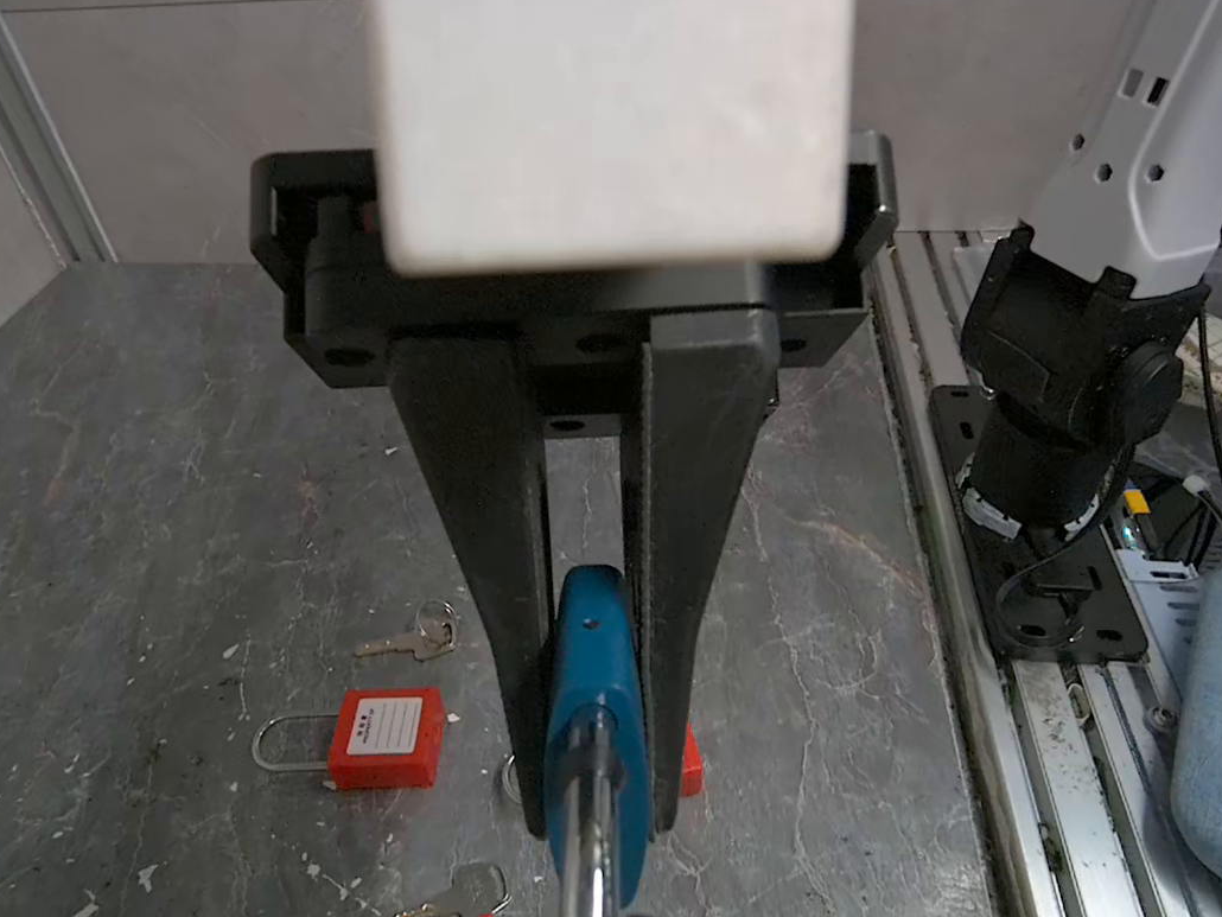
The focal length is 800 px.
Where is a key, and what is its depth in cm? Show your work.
Position in the image: (477, 895)
Opposite edges: (390, 916), (505, 880)
Apparent size = sqrt((505 - 390)**2 + (916 - 880)**2) = 121 px
Physical size ~ 4.8 cm
Distance = focal length * physical size / apparent size = 800 * 4.8 / 121 = 31.7 cm
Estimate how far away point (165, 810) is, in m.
0.365
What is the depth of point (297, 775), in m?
0.373
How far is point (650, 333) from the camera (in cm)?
11.9
